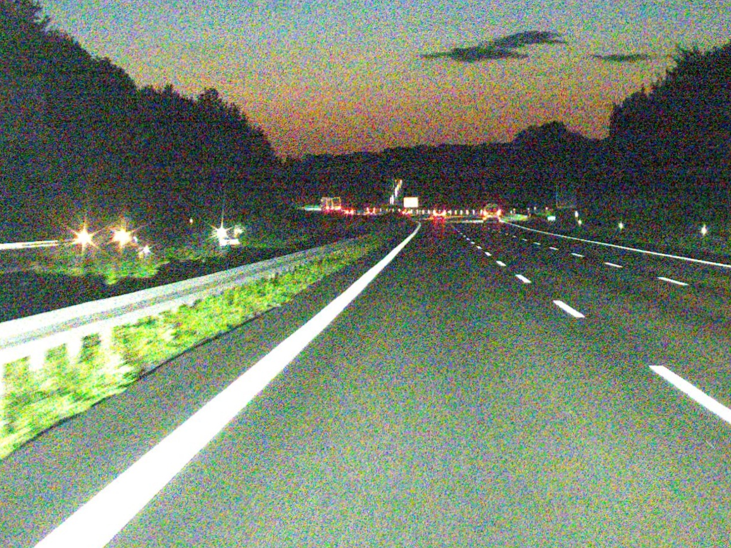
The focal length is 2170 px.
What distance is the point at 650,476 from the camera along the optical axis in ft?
42.2

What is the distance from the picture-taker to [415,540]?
10.1 m

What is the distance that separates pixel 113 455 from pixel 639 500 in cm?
360

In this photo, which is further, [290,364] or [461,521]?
[290,364]

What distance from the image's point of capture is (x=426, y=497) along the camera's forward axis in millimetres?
11819

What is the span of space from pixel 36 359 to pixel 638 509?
6312mm

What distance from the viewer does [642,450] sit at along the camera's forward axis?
46.5ft

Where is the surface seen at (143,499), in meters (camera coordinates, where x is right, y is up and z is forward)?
(-1.18, -1.19, 11.62)

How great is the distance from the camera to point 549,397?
18313 mm

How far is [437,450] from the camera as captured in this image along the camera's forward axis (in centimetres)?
1408

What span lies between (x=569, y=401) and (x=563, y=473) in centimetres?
508

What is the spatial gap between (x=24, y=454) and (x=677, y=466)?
414 centimetres

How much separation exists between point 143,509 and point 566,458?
3407mm

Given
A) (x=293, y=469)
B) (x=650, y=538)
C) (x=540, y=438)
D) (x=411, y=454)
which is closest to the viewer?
(x=650, y=538)

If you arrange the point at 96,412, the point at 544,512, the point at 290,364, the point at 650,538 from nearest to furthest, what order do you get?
the point at 650,538, the point at 544,512, the point at 96,412, the point at 290,364

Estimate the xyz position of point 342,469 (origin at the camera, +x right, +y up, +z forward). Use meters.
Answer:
(-0.13, -1.16, 12.99)

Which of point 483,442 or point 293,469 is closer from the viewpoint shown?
point 293,469

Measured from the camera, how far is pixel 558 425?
15801 millimetres

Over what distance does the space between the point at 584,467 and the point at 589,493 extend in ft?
3.88

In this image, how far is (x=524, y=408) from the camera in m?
17.1

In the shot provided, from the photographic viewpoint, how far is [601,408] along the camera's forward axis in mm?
17215

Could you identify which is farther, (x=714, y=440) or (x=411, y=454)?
(x=714, y=440)

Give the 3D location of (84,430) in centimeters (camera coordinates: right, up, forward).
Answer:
(-195, -108, 1516)
